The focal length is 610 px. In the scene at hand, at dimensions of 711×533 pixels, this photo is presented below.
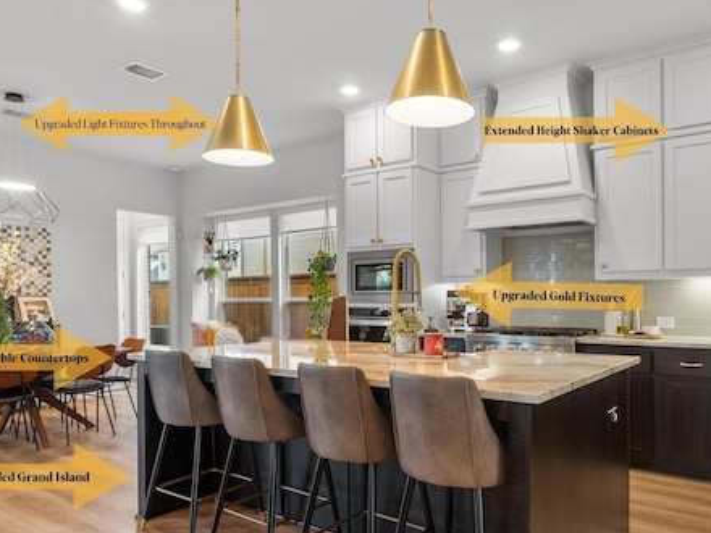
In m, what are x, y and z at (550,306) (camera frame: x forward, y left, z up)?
(4.86, -1.60, -0.33)

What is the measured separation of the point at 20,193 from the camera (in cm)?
691

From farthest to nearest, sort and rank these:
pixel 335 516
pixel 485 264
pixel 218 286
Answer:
pixel 218 286
pixel 485 264
pixel 335 516

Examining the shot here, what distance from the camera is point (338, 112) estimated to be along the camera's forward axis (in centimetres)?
579

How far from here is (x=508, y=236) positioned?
16.7ft

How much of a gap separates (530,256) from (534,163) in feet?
2.76

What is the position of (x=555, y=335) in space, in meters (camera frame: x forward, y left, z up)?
(4.32, -1.46, -0.50)

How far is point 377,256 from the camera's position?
5.34m

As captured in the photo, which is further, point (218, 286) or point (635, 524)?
point (218, 286)

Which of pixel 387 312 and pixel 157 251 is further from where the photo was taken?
pixel 157 251

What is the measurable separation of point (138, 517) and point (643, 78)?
4.22 m

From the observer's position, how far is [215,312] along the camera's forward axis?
8.11 m

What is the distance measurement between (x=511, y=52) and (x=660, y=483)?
3061mm

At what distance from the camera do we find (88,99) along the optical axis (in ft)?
18.2

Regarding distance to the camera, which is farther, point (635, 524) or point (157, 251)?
point (157, 251)

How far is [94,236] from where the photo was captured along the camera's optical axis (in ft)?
24.4

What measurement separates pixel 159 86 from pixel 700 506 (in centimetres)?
492

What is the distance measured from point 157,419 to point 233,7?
243 centimetres

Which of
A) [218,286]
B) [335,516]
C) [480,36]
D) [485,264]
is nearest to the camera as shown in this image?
[335,516]

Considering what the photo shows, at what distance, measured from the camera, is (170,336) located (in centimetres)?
826

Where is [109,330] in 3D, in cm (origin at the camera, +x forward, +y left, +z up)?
(751, 291, -78)

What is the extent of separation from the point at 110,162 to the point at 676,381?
6648 mm

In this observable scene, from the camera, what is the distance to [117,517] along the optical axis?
333 cm
